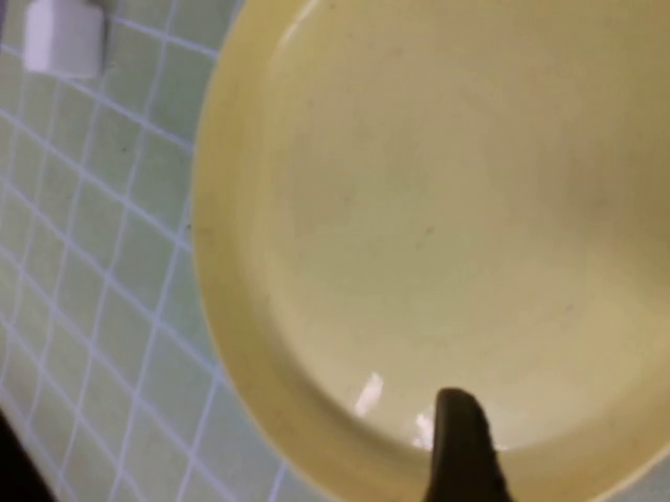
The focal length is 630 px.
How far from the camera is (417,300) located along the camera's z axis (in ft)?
0.68

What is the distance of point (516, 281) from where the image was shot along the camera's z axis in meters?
0.18

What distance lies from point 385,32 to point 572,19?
0.204 ft

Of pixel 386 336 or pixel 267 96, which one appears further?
pixel 267 96

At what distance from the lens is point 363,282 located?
0.730ft

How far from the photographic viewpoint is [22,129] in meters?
0.40

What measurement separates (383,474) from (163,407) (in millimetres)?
134

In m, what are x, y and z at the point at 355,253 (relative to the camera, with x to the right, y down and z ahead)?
(0.008, -0.004, 0.225)

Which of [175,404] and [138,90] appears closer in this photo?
[175,404]

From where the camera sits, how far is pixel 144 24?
12.30 inches

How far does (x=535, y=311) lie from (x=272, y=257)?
0.342 feet

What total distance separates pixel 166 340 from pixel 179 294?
24mm

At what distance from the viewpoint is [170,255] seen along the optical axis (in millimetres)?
297

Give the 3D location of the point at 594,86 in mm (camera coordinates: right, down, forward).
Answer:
(70, -48, 172)

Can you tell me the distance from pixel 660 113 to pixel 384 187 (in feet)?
0.28

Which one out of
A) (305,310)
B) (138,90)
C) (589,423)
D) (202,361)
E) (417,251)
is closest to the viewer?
(589,423)

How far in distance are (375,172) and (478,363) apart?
74 mm

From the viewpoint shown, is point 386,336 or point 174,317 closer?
point 386,336

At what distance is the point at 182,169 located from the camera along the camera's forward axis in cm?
29.1

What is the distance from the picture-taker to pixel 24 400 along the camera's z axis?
395mm

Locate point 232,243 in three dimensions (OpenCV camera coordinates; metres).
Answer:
(-0.039, -0.009, 0.245)

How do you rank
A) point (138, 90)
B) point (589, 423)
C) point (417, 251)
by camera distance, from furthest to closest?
point (138, 90), point (417, 251), point (589, 423)

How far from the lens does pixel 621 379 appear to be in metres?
0.16
